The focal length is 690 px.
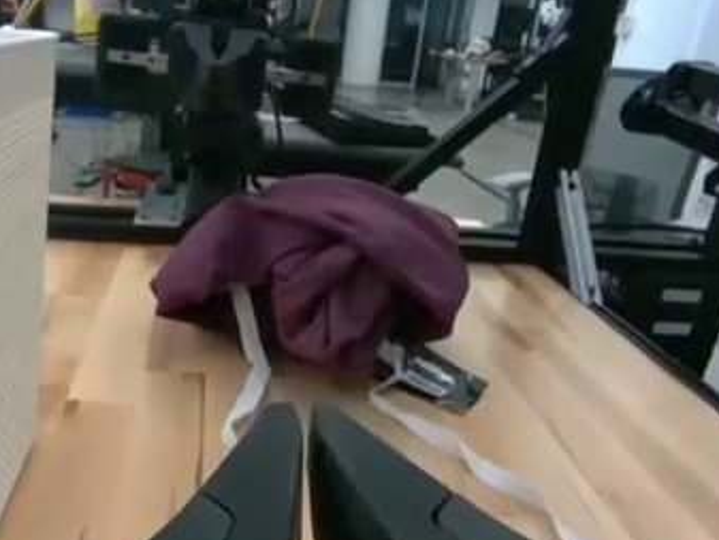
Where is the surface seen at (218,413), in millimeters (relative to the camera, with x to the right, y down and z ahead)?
(-101, 102, 482)

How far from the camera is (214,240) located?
56.7 cm

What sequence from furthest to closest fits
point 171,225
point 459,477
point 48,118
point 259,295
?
point 171,225
point 259,295
point 459,477
point 48,118

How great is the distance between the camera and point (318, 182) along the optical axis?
0.60 m

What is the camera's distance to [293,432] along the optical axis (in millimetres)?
93

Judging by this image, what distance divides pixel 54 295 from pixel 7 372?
338 millimetres

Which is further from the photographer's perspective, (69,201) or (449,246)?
(69,201)

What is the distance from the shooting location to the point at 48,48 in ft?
1.07

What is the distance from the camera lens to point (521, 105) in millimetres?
988

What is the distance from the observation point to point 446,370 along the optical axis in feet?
1.86

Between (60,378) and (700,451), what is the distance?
47.2cm

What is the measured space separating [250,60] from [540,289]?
471 mm

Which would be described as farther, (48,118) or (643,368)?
(643,368)

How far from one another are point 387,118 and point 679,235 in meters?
0.50

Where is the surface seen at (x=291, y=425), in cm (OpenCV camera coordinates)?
(-1.0, 2.2, 9.5)

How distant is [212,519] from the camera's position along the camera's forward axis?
2.55 inches

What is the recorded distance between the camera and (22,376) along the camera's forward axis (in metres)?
0.35

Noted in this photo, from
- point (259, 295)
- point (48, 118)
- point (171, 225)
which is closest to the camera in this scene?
point (48, 118)

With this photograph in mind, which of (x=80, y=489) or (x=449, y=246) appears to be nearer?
(x=80, y=489)

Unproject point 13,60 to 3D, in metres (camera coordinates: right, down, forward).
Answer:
(-0.143, -0.088, 0.273)

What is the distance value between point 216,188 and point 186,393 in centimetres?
39.3

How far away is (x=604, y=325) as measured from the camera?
761 millimetres

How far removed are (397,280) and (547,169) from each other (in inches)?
18.61
